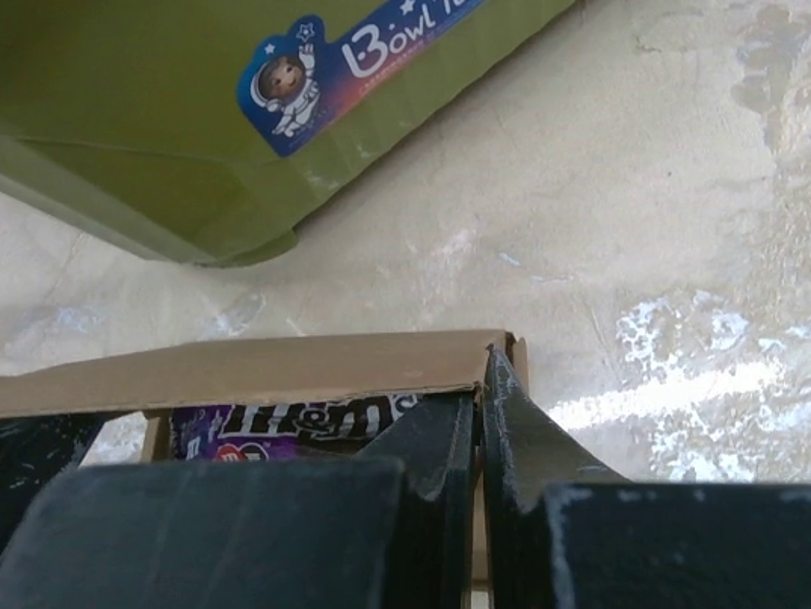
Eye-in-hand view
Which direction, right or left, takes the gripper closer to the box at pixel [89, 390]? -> left
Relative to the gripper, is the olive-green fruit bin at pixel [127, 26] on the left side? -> Yes.
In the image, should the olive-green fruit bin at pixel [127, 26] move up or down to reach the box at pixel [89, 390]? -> down
